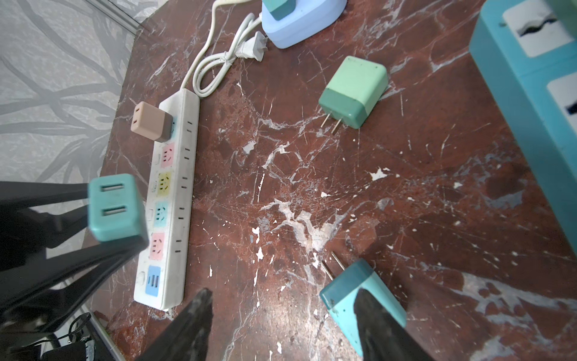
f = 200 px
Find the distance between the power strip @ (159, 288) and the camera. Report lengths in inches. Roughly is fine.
10 inches
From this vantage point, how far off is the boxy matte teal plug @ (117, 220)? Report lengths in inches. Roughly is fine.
5 inches
